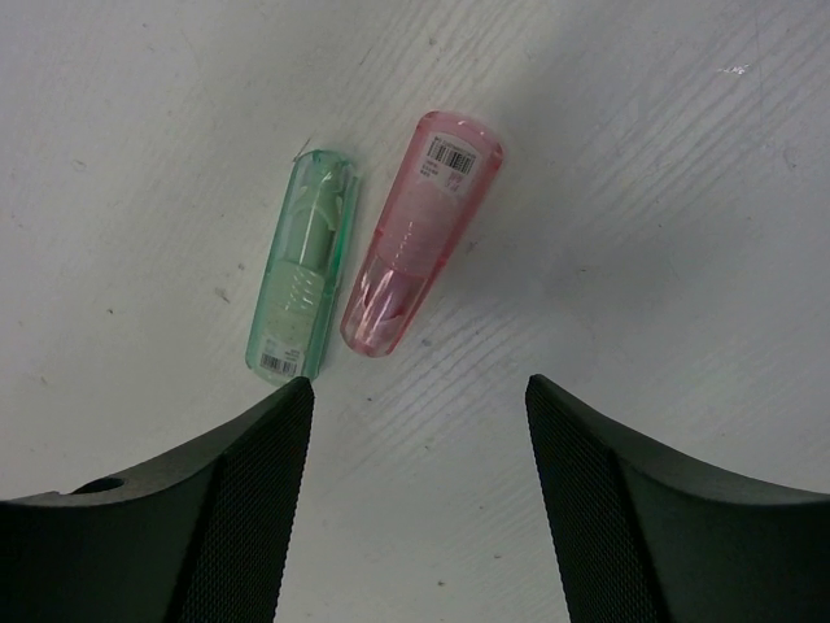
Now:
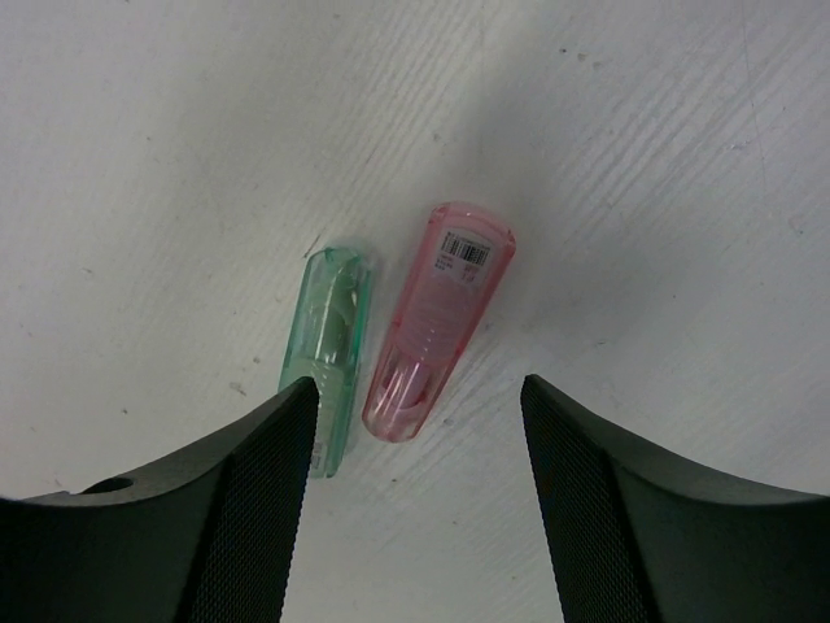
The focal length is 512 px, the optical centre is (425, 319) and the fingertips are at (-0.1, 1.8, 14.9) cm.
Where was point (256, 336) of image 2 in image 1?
[241, 241]
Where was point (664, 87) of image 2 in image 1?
[668, 3]
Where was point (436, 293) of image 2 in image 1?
[420, 201]
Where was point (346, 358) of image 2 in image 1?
[328, 266]
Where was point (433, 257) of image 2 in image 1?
[419, 163]
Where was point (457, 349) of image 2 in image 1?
[439, 262]
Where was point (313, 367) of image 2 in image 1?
[296, 272]
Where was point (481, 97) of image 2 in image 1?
[481, 4]
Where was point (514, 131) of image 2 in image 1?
[510, 40]
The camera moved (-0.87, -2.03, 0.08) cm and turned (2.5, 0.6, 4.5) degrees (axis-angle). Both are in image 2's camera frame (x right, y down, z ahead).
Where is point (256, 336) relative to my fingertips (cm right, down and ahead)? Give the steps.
Same point in image 1: (241, 241)
Lens distortion: small
Corrected for the turn = (241, 241) rotated by (-2.5, -0.6, -4.5) degrees = (231, 278)
Disparity in y = 278 − 336 = -58 px
Pixels from centre = 278 − 319 = -41 px
Depth = (focal length × move down − pixels from centre × move ahead) ÷ disparity = (512 × (-2.03) − (-41) × 0.08) ÷ (-58) = (-1039.36 − (-3.28)) ÷ (-58) = -1036.08 ÷ (-58) = 17.9 cm
Right of the camera = (x − centre x) × depth ÷ focal length = (256 − 425) × 17.9 ÷ 512 = -5.9 cm
Down from the camera = (y − centre y) × depth ÷ focal length = (336 − 319) × 17.9 ÷ 512 = 0.6 cm
Offset = (right, down, depth) − fingertips = (-5.9, 0.6, 17.9) − (-0.1, 1.8, 14.9) = (-5.8, -1.2, 3.0) cm
If I closed now, would that point be between the fingertips? no
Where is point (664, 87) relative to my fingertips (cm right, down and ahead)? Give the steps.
Same point in image 1: (668, 3)
Lens distortion: small
Corrected for the turn = (668, 3) rotated by (-2.5, -0.6, -4.5) degrees = (631, 17)
Disparity in y = 17 − 87 = -70 px
Pixels from centre = 17 − 319 = -302 px
Depth = (focal length × move down − pixels from centre × move ahead) ÷ disparity = (512 × (-2.03) − (-302) × 0.08) ÷ (-70) = (-1039.36 − (-24.16)) ÷ (-70) = -1015.2 ÷ (-70) = 14.5 cm
Right of the camera = (x − centre x) × depth ÷ focal length = (664 − 425) × 14.5 ÷ 512 = 6.8 cm
Down from the camera = (y − centre y) × depth ÷ focal length = (87 − 319) × 14.5 ÷ 512 = -6.6 cm
Offset = (right, down, depth) − fingertips = (6.8, -6.6, 14.5) − (-0.1, 1.8, 14.9) = (6.9, -8.4, -0.4) cm
If I closed now, would that point be between the fingertips? no
